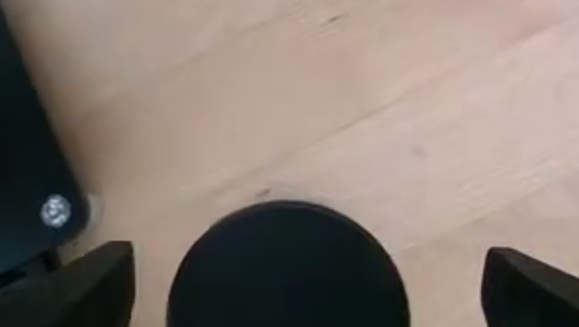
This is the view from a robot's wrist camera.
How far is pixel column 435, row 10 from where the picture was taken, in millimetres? 224 millimetres
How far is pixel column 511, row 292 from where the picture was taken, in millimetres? 97 millimetres
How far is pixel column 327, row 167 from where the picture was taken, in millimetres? 221 millimetres
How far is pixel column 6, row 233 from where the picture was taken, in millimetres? 200 millimetres
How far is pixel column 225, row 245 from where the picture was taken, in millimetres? 119 millimetres
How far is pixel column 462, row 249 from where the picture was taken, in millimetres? 218 millimetres
